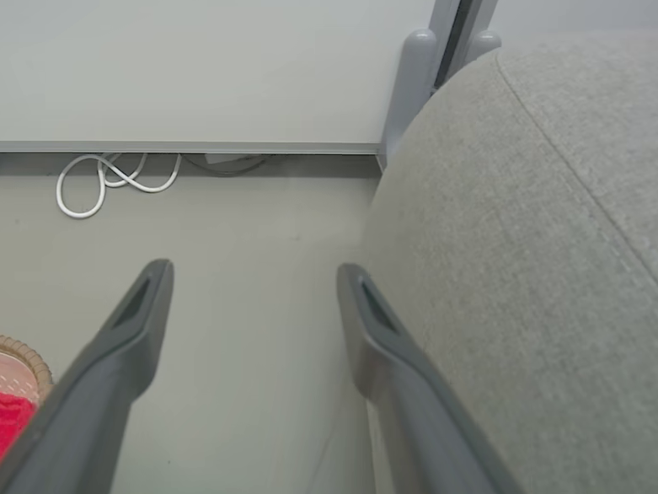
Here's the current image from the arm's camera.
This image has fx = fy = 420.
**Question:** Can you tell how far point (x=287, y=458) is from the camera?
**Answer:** 0.396 m

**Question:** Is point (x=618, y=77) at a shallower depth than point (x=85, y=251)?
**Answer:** Yes

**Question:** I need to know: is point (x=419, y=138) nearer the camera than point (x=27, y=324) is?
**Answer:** Yes

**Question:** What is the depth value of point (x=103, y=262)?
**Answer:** 0.526 m

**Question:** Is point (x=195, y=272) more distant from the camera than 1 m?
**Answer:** No

